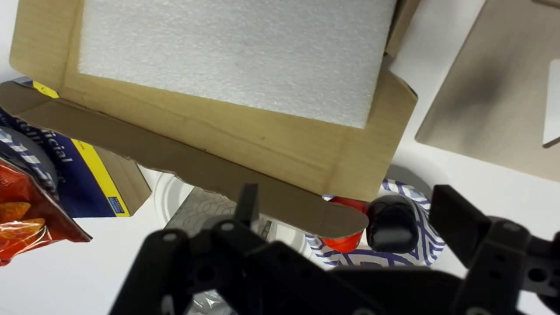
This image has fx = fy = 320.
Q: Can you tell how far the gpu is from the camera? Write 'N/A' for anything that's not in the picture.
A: N/A
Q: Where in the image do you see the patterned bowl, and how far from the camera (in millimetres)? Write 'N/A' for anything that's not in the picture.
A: column 367, row 258, 383 mm
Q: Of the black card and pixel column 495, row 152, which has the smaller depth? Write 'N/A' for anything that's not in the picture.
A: N/A
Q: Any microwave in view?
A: No
